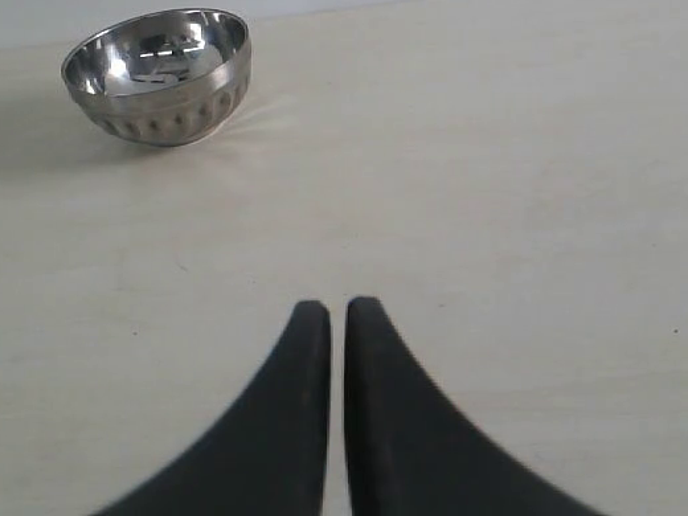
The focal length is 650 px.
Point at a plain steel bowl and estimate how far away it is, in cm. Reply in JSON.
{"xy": [134, 76], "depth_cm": 50.3}
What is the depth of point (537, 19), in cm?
59.7
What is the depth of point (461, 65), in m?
0.55
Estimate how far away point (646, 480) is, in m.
0.26
